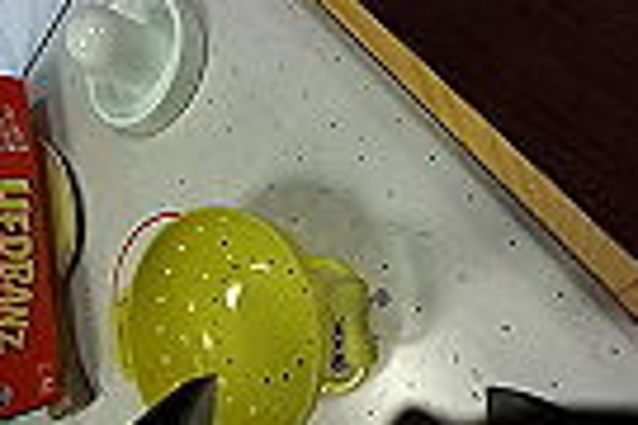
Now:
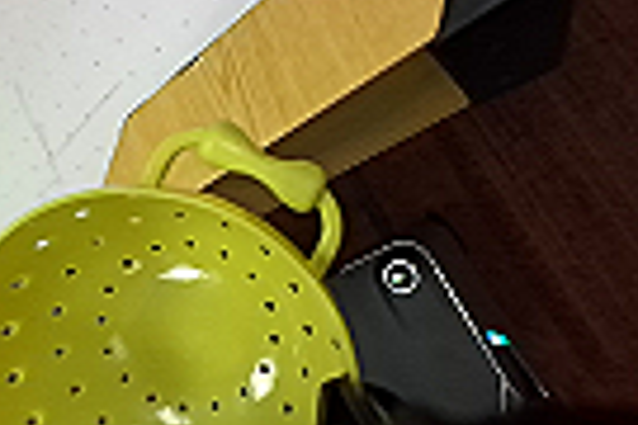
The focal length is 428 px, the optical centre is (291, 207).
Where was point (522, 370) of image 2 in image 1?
out of view
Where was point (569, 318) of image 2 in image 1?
out of view
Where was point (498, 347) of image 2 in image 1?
out of view
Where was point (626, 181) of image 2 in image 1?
out of view
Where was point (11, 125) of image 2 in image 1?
out of view
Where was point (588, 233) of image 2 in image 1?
out of view
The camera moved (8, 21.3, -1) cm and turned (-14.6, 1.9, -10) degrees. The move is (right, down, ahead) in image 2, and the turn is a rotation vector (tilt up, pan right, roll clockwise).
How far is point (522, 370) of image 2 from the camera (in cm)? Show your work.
In image 1: out of view, so can't triangulate
Depth by eye ≈ 64.2 cm
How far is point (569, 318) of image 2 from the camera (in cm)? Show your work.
In image 1: out of view, so can't triangulate
Depth by eye ≈ 80.9 cm
